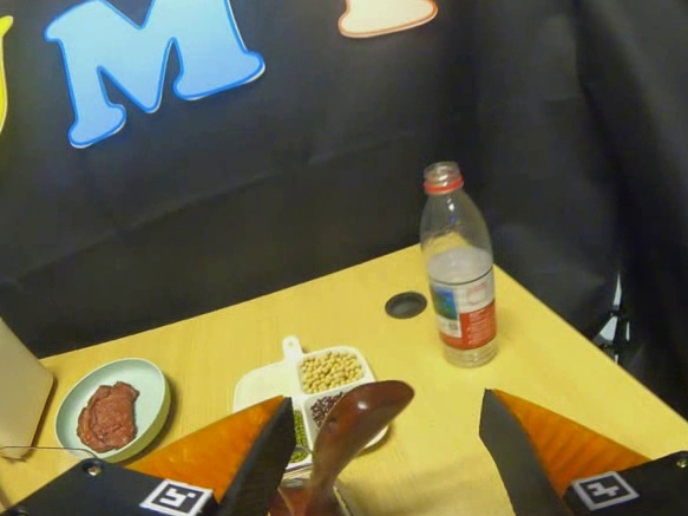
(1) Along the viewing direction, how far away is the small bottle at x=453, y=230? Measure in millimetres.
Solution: 286 millimetres.
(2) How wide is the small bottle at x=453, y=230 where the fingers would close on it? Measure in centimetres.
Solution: 5.5 centimetres.
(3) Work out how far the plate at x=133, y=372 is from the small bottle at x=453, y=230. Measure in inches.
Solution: 18.0 inches.
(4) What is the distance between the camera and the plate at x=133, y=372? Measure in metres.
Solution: 0.404 metres.
